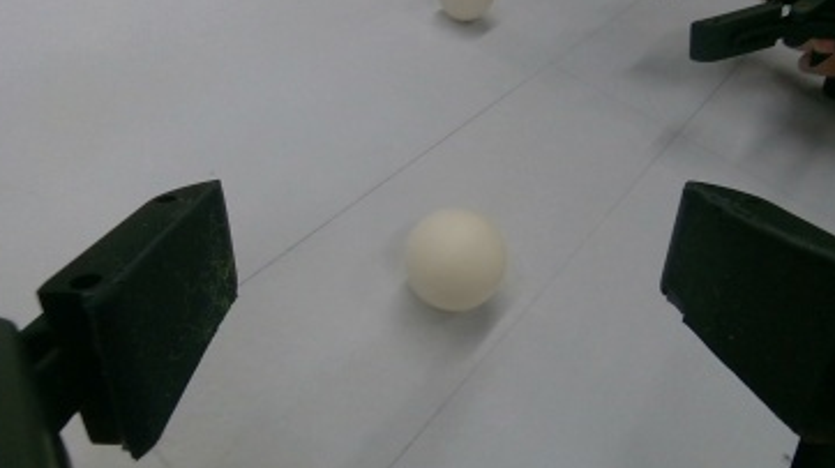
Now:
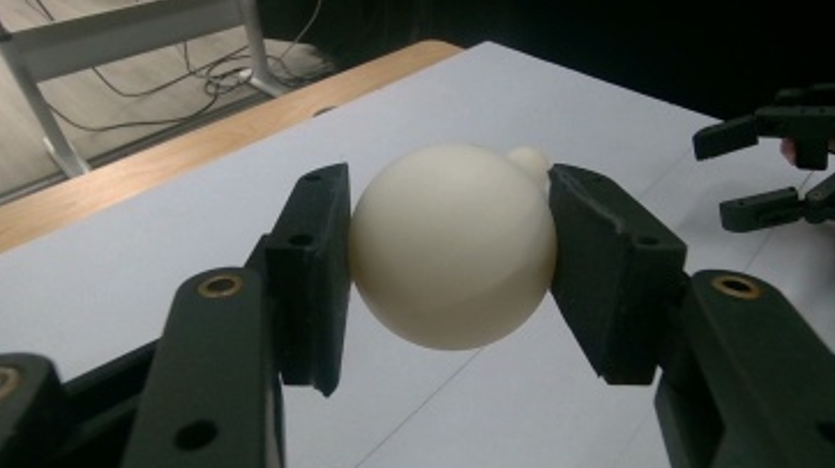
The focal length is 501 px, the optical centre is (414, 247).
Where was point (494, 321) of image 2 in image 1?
moved
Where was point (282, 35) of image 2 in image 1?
out of view
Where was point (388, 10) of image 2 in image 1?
out of view
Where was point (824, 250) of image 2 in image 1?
[780, 98]
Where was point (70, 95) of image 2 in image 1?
out of view
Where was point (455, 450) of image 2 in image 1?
[362, 276]
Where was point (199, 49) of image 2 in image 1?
out of view
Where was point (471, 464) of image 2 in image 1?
[380, 291]
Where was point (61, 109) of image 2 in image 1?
out of view
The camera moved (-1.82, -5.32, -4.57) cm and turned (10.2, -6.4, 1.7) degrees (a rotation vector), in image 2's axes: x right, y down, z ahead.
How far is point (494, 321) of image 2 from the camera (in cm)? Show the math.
Match in image 1: it moved, so can't triangulate
Depth ≈ 10.4 cm
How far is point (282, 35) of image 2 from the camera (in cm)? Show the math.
Match in image 1: out of view, so can't triangulate
Depth ≈ 199.0 cm
